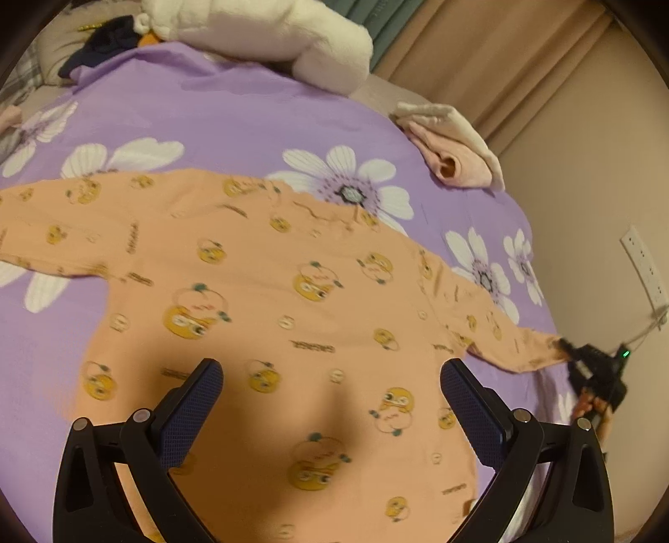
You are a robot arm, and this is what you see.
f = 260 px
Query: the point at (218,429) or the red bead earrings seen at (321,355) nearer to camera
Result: I don't see the red bead earrings anywhere in the frame.
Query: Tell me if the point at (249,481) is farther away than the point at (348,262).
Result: no
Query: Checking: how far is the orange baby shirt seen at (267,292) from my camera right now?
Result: The z-distance from the camera to the orange baby shirt seen at (267,292) is 8.4 inches.
